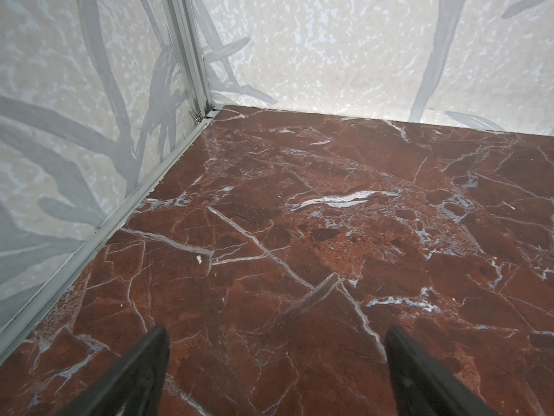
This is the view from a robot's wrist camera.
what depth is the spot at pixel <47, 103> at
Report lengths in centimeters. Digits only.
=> 23.9
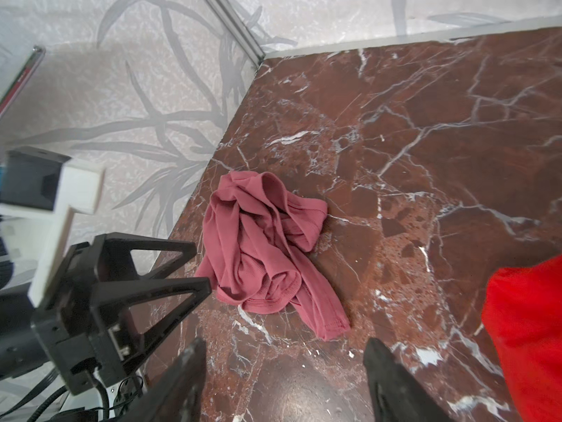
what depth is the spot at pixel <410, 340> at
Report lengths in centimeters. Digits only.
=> 24.6
